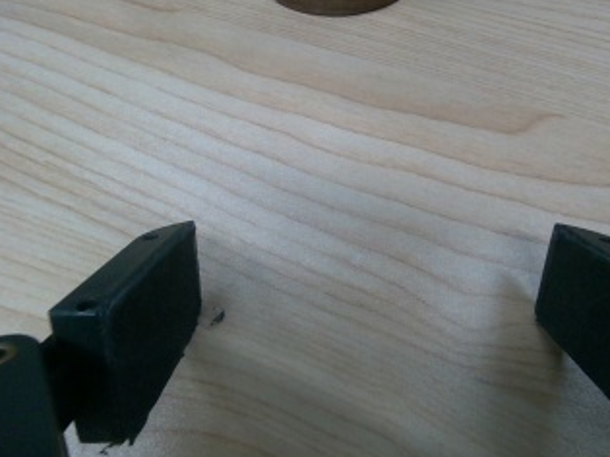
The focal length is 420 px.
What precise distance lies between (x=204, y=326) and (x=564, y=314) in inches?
3.07

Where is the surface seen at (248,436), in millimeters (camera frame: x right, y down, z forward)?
(-12, 44, 90)

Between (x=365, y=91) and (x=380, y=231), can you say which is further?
(x=365, y=91)

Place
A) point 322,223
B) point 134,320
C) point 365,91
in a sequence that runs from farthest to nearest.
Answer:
1. point 365,91
2. point 322,223
3. point 134,320

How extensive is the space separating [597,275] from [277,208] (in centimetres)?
7.5

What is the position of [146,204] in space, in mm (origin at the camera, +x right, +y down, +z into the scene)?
(-43, -7, 118)

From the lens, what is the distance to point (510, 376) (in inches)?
3.63

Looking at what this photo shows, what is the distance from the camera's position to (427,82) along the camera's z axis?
0.439ft

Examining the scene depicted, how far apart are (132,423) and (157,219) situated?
0.196 feet

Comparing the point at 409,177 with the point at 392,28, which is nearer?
the point at 409,177

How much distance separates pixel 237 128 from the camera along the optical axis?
12.9 cm

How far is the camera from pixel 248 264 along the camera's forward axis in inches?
4.27

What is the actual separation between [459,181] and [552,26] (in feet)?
0.26

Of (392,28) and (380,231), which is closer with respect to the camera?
(380,231)

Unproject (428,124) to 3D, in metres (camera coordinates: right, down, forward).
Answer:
(0.038, -0.032, 0.126)

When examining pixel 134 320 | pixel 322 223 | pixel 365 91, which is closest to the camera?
pixel 134 320

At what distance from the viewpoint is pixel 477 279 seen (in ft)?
0.34

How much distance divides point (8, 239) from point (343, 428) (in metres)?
0.10

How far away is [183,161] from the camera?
124mm

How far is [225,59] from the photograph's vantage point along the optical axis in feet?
0.47

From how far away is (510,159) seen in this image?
0.390ft

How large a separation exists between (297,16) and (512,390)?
5.38 inches

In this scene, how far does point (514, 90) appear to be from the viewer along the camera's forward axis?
5.15 inches
